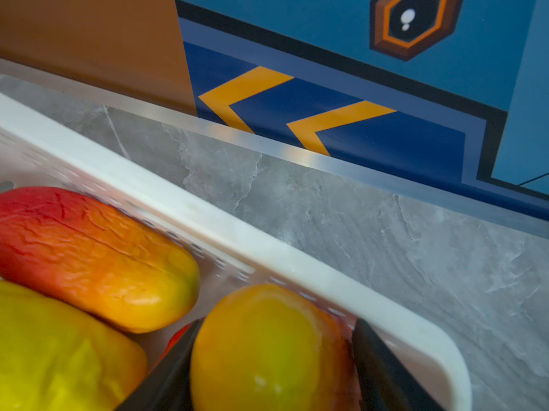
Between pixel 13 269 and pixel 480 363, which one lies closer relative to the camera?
pixel 13 269

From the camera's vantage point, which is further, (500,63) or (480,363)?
(480,363)

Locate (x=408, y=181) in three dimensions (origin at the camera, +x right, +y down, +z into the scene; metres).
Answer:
(0.140, -0.024, 0.238)

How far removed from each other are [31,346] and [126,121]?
0.157 metres

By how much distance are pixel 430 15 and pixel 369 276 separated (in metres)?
0.162

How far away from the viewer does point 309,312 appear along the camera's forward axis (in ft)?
0.255

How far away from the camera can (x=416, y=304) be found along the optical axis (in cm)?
18.3

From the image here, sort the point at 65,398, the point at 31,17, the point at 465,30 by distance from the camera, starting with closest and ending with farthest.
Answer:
the point at 65,398
the point at 465,30
the point at 31,17

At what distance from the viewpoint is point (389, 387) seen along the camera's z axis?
0.064m

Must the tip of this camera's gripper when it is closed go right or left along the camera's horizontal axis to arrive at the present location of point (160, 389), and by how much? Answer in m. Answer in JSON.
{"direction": "left", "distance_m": 0.034}

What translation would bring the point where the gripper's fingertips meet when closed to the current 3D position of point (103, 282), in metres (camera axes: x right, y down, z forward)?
(-0.083, -0.015, 0.014)

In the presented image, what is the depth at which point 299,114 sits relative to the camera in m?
0.200

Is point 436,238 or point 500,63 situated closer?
point 500,63

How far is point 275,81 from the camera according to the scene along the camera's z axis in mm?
177

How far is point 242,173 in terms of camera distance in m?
0.194

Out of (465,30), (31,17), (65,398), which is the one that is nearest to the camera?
(65,398)

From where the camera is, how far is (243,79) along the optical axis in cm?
18.1

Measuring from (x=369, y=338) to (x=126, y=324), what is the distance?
106 millimetres

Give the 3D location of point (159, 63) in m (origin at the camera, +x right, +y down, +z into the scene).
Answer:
(-0.093, -0.107, 0.186)

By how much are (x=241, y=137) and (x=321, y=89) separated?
85 mm

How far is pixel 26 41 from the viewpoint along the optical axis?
19.5 cm

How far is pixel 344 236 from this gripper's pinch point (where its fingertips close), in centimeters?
11.2

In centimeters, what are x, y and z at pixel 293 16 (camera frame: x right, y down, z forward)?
(1.2, -10.6, 13.5)

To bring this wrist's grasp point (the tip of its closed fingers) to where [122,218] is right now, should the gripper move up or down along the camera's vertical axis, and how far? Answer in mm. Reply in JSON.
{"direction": "up", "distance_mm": 42}

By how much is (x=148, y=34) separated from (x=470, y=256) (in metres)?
0.314

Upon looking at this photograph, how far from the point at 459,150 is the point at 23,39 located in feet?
1.255

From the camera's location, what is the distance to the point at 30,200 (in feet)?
0.386
